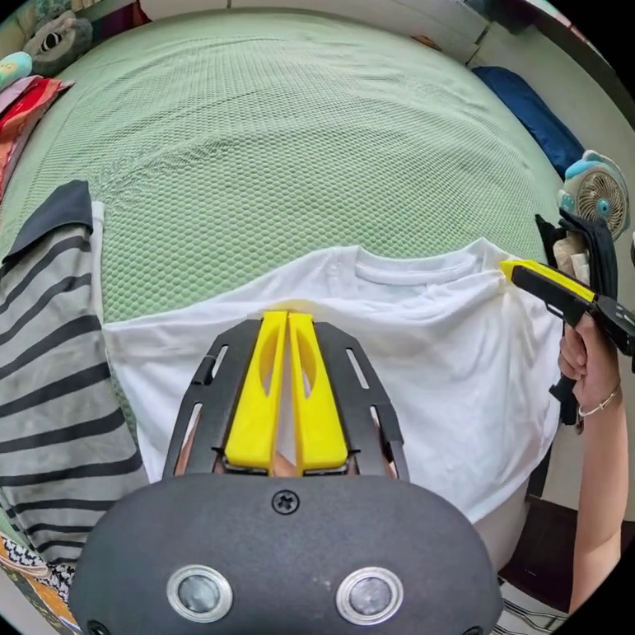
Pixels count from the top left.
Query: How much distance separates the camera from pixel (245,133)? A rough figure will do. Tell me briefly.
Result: Estimated at 9 in.
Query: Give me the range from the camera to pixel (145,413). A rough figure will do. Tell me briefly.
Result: 6 in.
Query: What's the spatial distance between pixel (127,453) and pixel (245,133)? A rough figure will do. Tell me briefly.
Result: Around 15 in.
